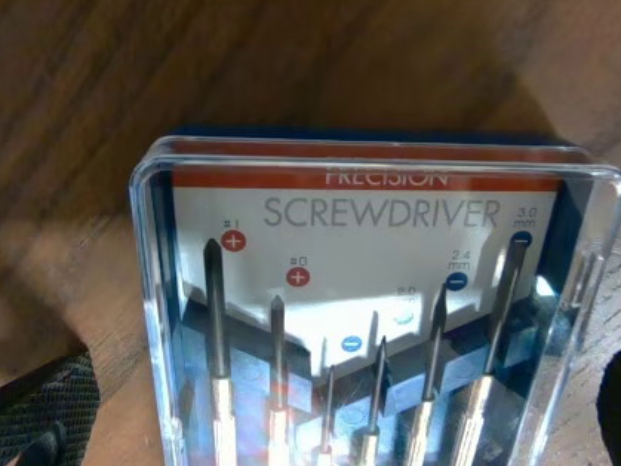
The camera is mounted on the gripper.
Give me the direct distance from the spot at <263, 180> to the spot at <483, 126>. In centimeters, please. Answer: 3.8 cm
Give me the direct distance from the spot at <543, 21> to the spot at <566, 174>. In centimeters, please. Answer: 2.6 cm
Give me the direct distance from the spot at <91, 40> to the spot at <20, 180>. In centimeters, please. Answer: 2.7 cm
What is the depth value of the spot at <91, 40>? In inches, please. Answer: 2.8 in
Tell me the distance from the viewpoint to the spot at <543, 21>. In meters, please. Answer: 0.072 m
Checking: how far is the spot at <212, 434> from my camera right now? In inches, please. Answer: 4.0 in
